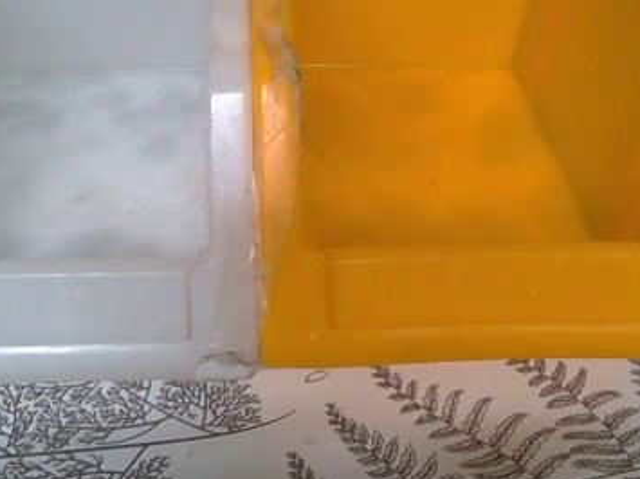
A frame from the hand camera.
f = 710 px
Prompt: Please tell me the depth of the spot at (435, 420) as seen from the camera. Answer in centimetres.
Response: It's 18.7 centimetres away.

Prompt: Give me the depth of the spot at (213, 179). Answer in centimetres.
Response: 16.0 centimetres or so.

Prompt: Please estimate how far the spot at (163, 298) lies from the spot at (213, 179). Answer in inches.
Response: Roughly 1.2 inches in a straight line.

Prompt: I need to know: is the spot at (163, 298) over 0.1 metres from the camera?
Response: Yes

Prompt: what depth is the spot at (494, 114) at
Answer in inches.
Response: Depth: 11.1 inches.

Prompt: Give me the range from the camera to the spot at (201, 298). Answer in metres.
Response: I'd say 0.163 metres.

